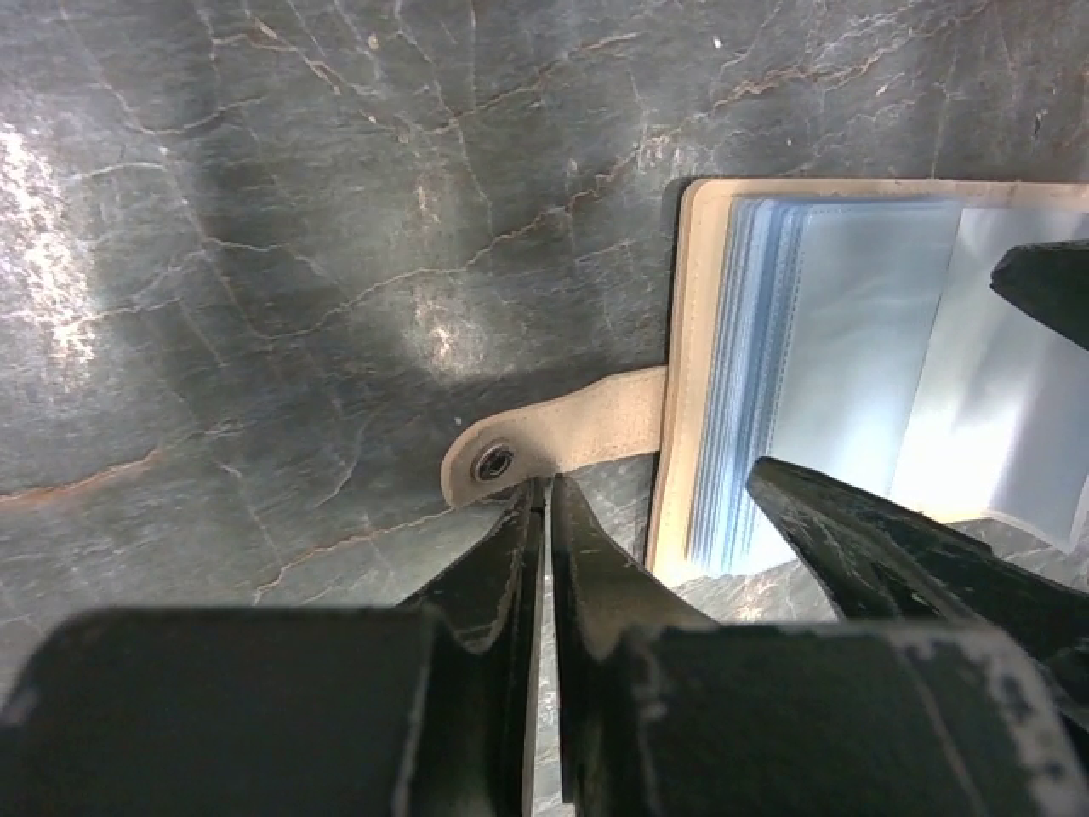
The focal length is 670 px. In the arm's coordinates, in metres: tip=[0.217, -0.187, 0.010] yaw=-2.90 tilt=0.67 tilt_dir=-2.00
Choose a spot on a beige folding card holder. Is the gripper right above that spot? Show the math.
Beige folding card holder: pixel (637, 412)
Going straight down, the gripper lands at: (538, 491)
Gap right in the picture ~ 0.025 m
Gap up in the picture ~ 0.015 m
Picture right, in the arm's axes = (cos(yaw), sin(yaw)) = (cos(-2.90), sin(-2.90)) = (-0.971, -0.239)
Picture up, in the arm's axes = (-sin(yaw), cos(yaw)) = (0.239, -0.971)
Move = gap right * picture right + gap up * picture up = 0.025 * (-0.971, -0.239) + 0.015 * (0.239, -0.971) = (-0.021, -0.021) m
Target = tip + move = (0.217, -0.187) + (-0.021, -0.021) = (0.196, -0.208) m
Length of the move = sqrt((-0.021)**2 + (-0.021)**2) = 0.030 m
Lined up (within 0.02 m)? 0.030 >= 0.02, so no
